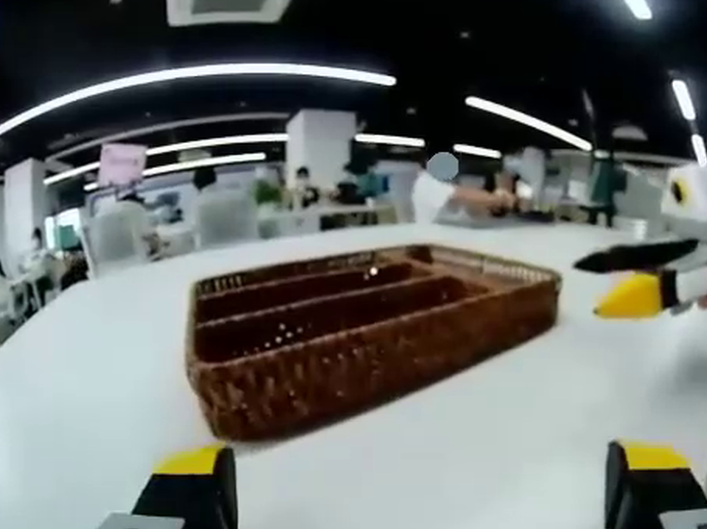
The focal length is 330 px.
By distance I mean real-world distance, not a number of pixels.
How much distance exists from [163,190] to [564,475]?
4795 millimetres

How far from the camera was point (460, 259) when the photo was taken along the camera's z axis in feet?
1.47

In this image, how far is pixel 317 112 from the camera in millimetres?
3780

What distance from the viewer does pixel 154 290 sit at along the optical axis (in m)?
0.55

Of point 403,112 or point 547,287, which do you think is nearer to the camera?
point 547,287

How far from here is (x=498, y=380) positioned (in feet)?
0.69

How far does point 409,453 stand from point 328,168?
396.6 cm

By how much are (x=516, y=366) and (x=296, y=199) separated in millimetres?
2972

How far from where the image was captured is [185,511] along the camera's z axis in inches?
2.41

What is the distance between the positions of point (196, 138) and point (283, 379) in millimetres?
4901

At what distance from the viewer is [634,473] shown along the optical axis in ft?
0.17

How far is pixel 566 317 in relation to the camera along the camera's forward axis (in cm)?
30.9

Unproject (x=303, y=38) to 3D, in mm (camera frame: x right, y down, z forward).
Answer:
(-579, -2265, 2691)

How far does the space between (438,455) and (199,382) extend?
135 millimetres

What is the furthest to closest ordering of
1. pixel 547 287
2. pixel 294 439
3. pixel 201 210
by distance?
1. pixel 201 210
2. pixel 547 287
3. pixel 294 439

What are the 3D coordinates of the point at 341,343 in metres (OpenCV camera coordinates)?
(-0.008, 0.046, 0.187)

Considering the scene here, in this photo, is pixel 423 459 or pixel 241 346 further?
pixel 241 346

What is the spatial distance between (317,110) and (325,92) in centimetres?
35.5

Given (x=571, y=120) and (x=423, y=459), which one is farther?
(x=571, y=120)

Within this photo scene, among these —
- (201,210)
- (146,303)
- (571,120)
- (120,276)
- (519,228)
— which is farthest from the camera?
(571,120)

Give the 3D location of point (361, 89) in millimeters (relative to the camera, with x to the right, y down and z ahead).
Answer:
(23, -2264, 3814)

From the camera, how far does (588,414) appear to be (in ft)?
0.51

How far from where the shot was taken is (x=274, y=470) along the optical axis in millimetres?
144
